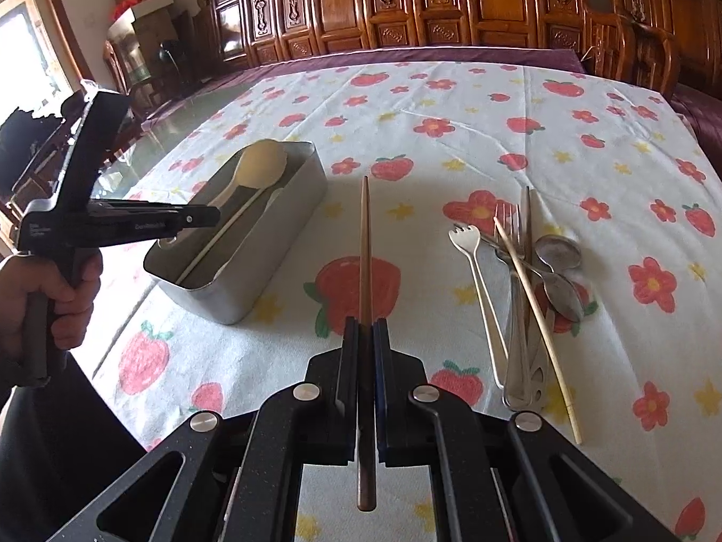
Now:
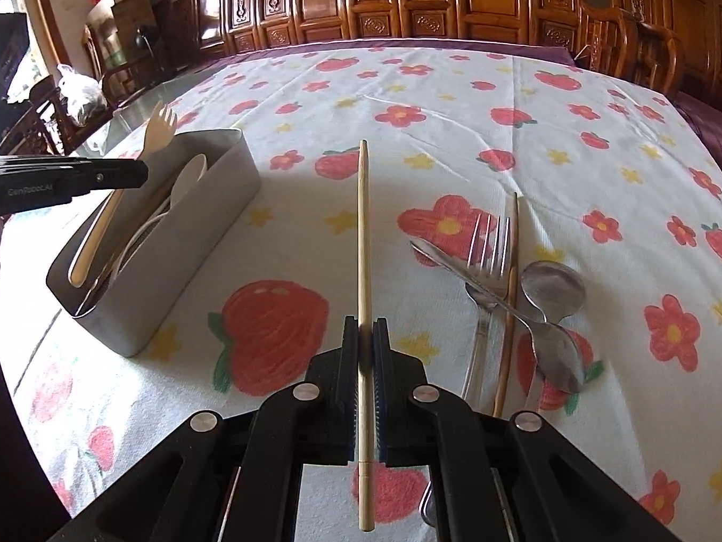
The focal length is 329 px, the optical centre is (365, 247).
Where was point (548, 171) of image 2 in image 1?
[553, 169]
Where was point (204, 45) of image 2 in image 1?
[227, 57]
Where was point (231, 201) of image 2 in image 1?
[310, 198]
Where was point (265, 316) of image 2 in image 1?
[352, 281]
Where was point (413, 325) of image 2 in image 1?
[462, 280]
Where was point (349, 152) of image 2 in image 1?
[397, 159]
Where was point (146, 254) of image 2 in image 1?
[254, 238]
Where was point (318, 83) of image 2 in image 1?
[357, 98]
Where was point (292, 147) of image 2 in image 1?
[347, 155]
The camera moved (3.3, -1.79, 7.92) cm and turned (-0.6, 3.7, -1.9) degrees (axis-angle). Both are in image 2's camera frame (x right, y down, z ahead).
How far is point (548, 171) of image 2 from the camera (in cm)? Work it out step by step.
In image 1: (553, 169)
Lens distortion: too large to triangulate
Depth: about 25.1 cm
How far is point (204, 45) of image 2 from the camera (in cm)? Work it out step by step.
In image 1: (227, 57)
Lens distortion: too large to triangulate
Depth: about 142.8 cm
